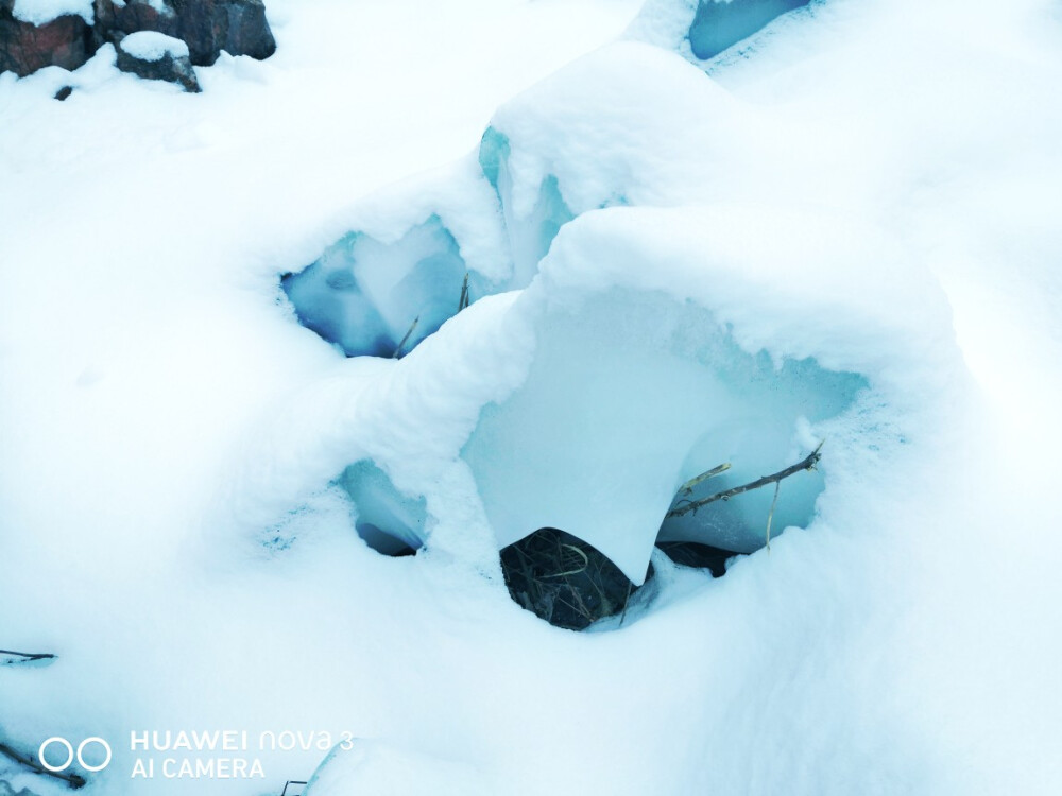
- Let me know whether the snow-covered rock at (x=157, y=58) is farther from the camera than 81 cm.
- Yes
- Let me know whether the spot at (x=776, y=452) is farther from the camera than 100 cm.
- No
- Let me know whether the spot at (x=504, y=487) is farther from the camera than 50 cm.
- Yes
- Let me know whether the branch lying on snow at (x=747, y=486) is farther from the camera than 100 cm.
- No
- Let me know whether the spot at (x=737, y=69) is farther from the camera than 200 cm.
- No
- Let me know whether the spot at (x=930, y=472) is farther from the camera than 32 cm.
- Yes
- Give an estimate of the distance between the branch lying on snow at (x=747, y=486) and the snow-covered rock at (x=157, y=58). Tell me briefly.
- Estimated: 149.5 cm.
